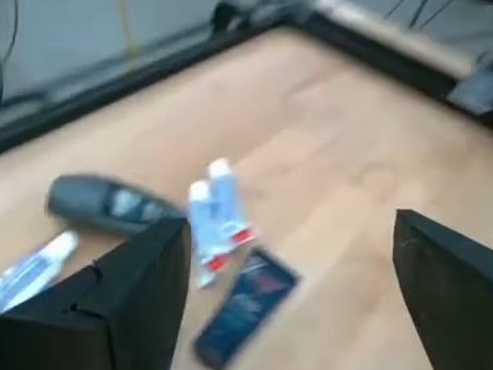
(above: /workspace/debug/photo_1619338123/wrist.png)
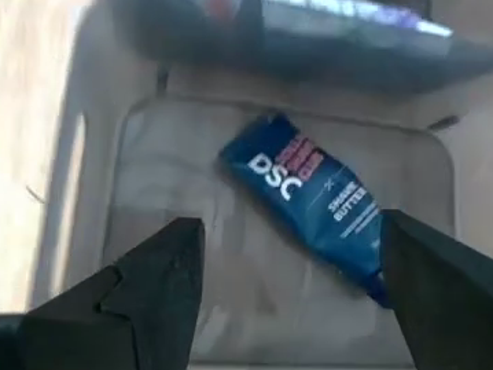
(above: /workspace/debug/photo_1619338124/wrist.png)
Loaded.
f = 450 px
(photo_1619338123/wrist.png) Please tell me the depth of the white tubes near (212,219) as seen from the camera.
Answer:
37.6 cm
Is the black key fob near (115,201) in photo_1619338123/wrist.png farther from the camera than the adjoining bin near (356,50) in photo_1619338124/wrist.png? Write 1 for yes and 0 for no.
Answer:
1
